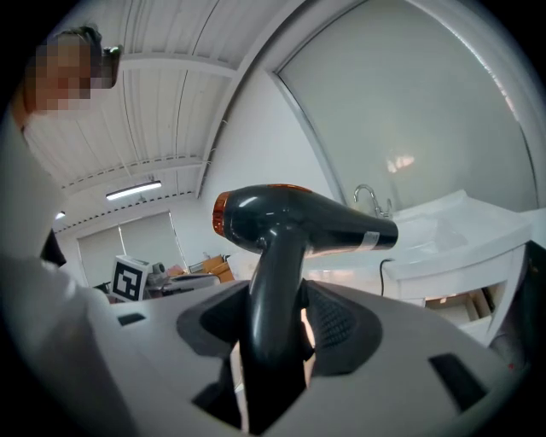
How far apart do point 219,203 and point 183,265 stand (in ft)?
14.726

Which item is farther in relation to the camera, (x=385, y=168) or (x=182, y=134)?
(x=182, y=134)

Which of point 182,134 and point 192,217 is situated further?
point 192,217

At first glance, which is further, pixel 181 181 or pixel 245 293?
pixel 181 181

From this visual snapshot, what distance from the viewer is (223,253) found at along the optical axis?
3.668m

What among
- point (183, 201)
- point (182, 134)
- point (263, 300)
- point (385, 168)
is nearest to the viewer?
point (263, 300)

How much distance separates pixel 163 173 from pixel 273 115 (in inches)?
111.74

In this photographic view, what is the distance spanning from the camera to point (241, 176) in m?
1.665

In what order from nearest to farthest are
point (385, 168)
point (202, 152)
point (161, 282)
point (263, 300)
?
point (263, 300), point (161, 282), point (385, 168), point (202, 152)

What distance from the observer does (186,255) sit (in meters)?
3.389

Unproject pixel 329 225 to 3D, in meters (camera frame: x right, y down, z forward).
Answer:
(0.053, 0.008, 0.120)

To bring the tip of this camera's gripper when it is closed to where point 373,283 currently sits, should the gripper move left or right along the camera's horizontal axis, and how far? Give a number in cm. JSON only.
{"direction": "right", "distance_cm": 30.7}

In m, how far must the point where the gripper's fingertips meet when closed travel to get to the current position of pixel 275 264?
0.019

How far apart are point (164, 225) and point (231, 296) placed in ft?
15.364

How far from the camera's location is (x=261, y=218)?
0.395 feet

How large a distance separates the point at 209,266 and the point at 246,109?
3308 millimetres

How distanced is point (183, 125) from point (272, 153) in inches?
65.34

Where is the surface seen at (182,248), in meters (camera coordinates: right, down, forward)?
(-2.831, 0.963, 3.371)

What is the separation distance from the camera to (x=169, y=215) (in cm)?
341.7

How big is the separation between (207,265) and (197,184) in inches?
87.07

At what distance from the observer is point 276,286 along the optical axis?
0.089 meters

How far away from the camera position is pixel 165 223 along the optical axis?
3321 mm

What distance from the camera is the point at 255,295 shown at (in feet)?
0.287

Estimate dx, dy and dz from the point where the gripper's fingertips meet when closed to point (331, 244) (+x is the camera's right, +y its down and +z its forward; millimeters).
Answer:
(64, -25, 16)

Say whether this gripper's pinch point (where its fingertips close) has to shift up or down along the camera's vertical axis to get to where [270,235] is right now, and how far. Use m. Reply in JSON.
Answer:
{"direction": "up", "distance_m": 0.036}

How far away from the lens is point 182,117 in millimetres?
1355

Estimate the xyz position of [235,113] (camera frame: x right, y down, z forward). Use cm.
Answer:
(-54.0, -143.4, 145.1)
